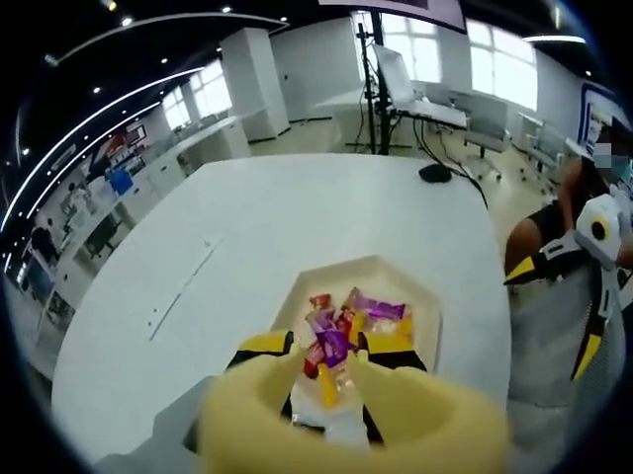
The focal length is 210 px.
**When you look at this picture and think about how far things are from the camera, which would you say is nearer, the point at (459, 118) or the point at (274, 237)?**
The point at (459, 118) and the point at (274, 237) differ in depth, and the closer of them is the point at (274, 237).

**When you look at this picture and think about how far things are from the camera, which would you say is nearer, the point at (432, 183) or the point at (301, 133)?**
The point at (432, 183) and the point at (301, 133) differ in depth, and the closer of them is the point at (432, 183).

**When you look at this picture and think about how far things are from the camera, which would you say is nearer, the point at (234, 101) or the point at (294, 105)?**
The point at (234, 101) and the point at (294, 105) differ in depth, and the closer of them is the point at (234, 101).

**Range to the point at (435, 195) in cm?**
Looking through the camera, the point at (435, 195) is about 42.8 cm away.

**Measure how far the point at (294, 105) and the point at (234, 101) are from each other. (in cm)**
The point at (294, 105) and the point at (234, 101) are 137.9 cm apart.

